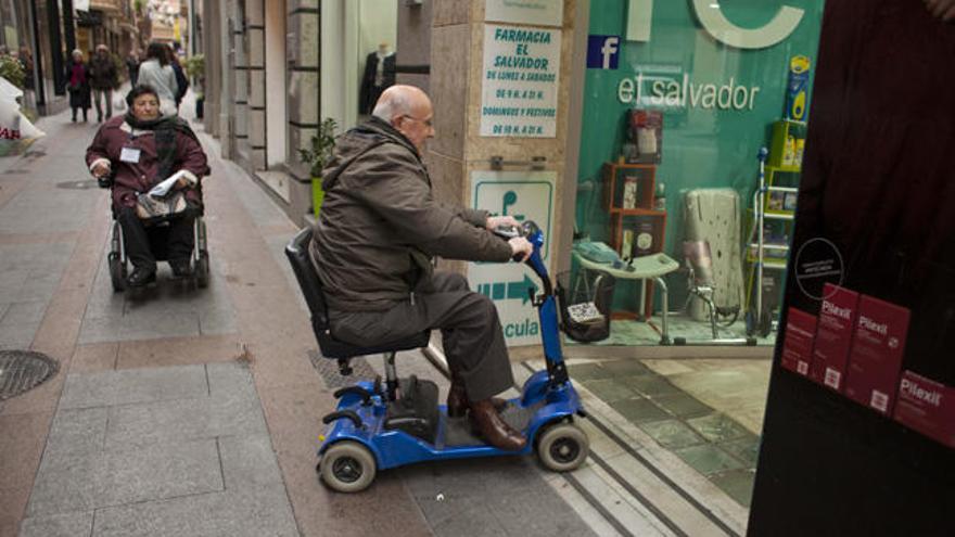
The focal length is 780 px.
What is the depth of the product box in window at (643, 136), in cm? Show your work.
Edge pixels: (643, 109), (643, 163)
Actual span ≈ 36.4 cm
Apparent span = 163 - 109 = 54 px
Distance = focal length * actual span / apparent span = 780 * 36.4 / 54 = 525.8 cm
